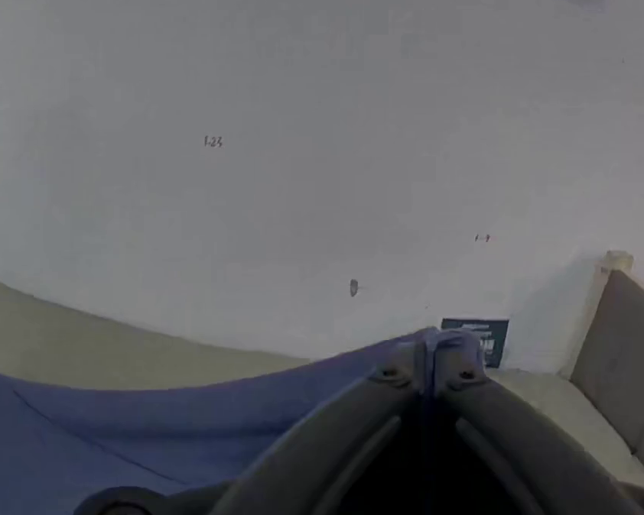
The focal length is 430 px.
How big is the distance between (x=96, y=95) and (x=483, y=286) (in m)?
0.976

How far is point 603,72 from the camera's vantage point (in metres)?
0.746

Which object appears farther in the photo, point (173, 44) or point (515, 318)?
point (515, 318)

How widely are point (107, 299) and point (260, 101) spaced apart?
0.633m

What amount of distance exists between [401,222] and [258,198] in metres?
0.310

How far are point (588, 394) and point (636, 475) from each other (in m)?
0.281

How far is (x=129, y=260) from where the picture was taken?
3.270 ft

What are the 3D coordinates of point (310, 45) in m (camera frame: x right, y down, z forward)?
(-0.037, -0.404, 0.779)

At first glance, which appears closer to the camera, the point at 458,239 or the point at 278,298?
the point at 458,239

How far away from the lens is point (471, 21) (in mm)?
732

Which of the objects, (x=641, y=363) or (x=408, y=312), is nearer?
(x=641, y=363)

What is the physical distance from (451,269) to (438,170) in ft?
0.779

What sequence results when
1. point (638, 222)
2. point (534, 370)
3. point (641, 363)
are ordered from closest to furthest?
point (641, 363) < point (638, 222) < point (534, 370)

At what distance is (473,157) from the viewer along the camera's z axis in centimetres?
85.2

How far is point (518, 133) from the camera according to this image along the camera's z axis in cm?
82.2

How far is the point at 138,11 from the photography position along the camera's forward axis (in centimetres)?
76.9

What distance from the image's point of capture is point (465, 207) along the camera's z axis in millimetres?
898

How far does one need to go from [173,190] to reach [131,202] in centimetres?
11.1

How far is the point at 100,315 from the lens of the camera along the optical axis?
105.7 centimetres

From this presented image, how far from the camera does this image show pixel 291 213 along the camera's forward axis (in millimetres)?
925

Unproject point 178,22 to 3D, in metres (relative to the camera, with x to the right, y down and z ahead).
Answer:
(-0.316, -0.447, 0.775)

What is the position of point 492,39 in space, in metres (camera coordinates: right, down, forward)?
(0.333, -0.436, 0.744)

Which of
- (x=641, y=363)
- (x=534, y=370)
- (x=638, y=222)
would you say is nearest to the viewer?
(x=641, y=363)
